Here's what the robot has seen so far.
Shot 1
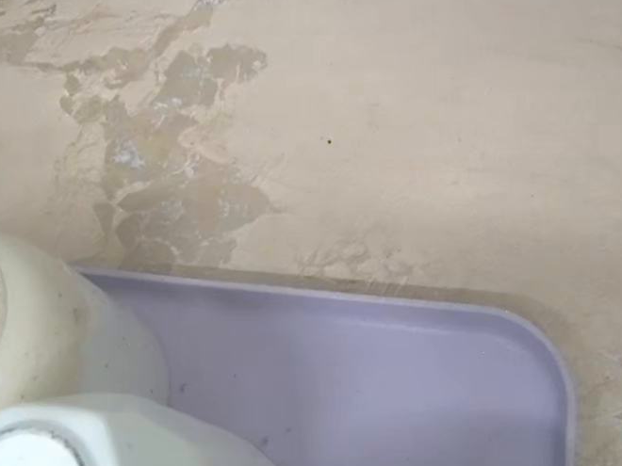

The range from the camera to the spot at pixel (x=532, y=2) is 323 millimetres.
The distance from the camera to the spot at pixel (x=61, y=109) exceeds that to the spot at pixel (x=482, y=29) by 56 millimetres.
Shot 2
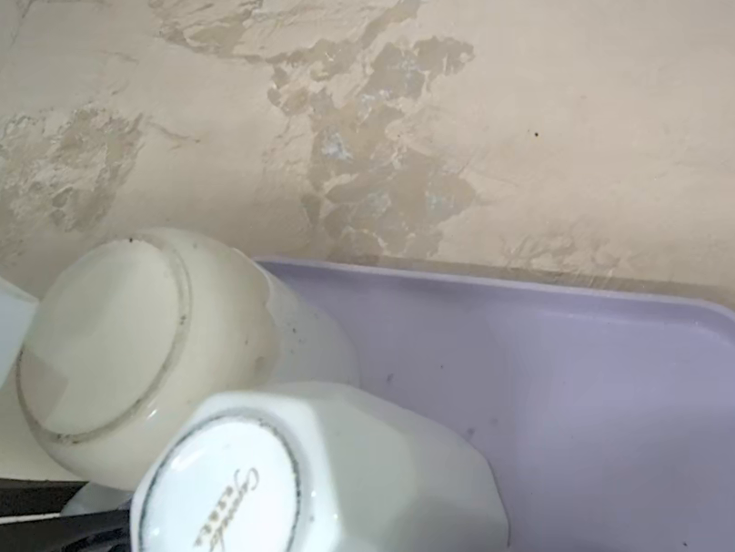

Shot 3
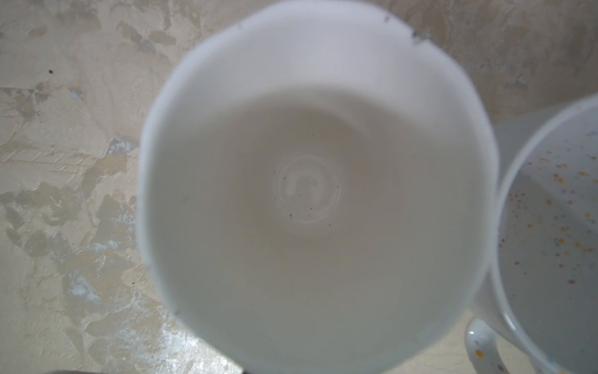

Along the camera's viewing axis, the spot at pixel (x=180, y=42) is 164 millimetres out.
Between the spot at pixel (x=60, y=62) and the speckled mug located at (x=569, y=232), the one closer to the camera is the speckled mug located at (x=569, y=232).
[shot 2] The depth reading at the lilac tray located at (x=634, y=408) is 221 millimetres.
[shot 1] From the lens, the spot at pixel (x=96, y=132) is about 363 millimetres away.
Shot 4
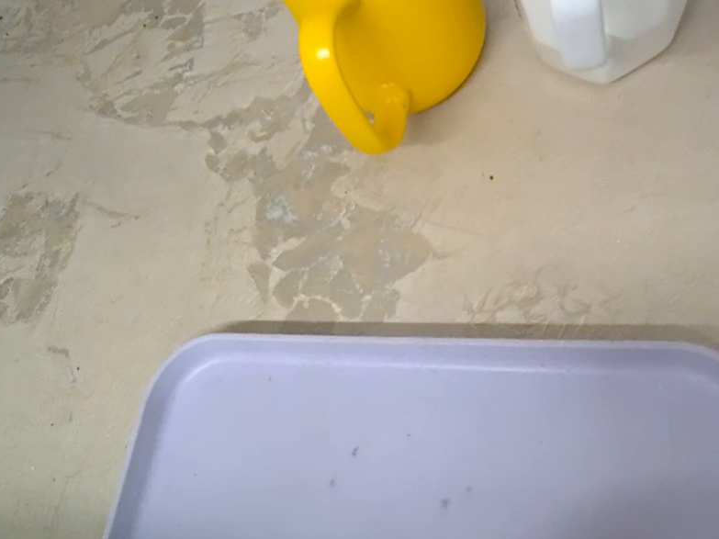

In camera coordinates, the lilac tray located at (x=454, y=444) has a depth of 237 millimetres.
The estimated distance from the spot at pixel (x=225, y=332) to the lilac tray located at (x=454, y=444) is 122 millimetres.
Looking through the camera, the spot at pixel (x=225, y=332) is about 300 millimetres away.
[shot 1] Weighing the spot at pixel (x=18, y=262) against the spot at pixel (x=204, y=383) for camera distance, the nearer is the spot at pixel (x=18, y=262).
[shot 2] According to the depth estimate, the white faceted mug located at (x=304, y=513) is 146 millimetres from the camera.
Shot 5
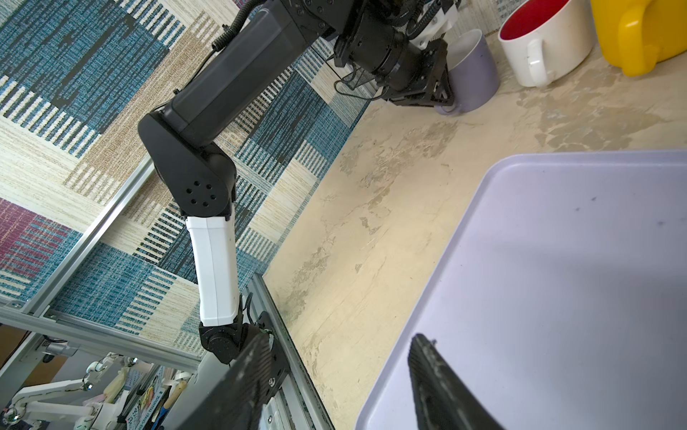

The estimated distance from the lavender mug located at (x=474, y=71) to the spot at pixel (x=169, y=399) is 1068 millimetres.
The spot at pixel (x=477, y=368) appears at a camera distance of 229 millimetres.
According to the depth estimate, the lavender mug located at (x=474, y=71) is 374 millimetres from the camera.
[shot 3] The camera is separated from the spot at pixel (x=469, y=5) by 160 millimetres.
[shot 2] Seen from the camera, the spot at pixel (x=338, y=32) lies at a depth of 385 millimetres.
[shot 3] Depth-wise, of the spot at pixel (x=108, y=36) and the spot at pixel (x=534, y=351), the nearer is the spot at pixel (x=534, y=351).
